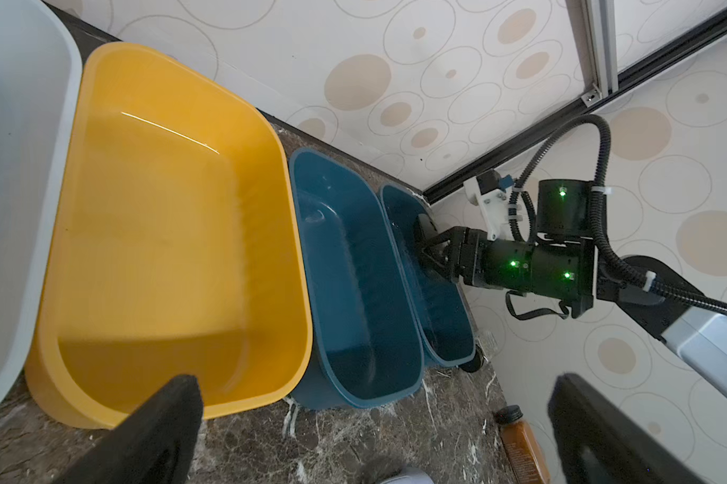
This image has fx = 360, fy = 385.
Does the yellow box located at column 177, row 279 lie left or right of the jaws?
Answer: Left
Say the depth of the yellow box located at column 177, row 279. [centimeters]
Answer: ~27.1 centimetres
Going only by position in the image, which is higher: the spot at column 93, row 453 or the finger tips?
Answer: The finger tips
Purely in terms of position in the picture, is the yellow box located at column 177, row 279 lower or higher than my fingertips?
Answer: Higher
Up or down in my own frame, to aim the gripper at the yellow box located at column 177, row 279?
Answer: Down
